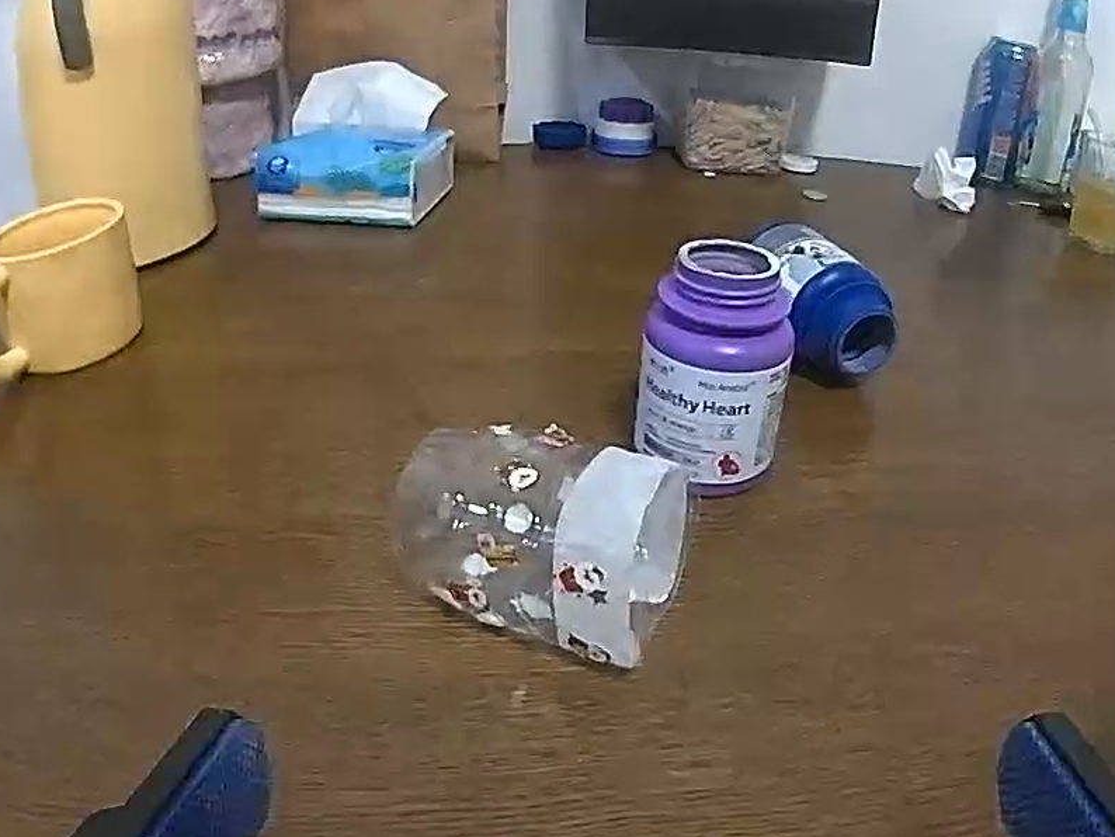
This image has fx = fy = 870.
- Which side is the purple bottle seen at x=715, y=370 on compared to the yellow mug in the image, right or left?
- Right
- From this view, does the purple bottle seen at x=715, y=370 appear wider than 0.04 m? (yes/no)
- Yes
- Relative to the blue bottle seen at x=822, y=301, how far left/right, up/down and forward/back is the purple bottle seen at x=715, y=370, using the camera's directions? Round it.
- Left by 0.07 m, down by 0.05 m, back by 0.10 m
